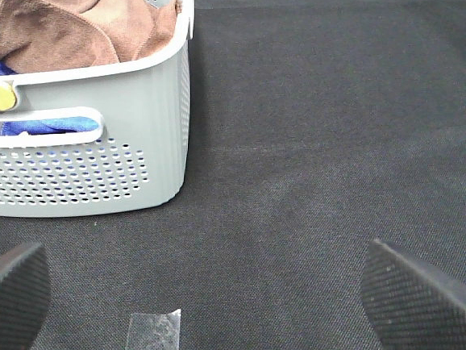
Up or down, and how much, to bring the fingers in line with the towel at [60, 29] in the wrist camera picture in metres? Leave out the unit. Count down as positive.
-0.055
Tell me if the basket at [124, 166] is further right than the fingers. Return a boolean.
false
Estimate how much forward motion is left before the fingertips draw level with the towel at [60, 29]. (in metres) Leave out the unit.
0.381
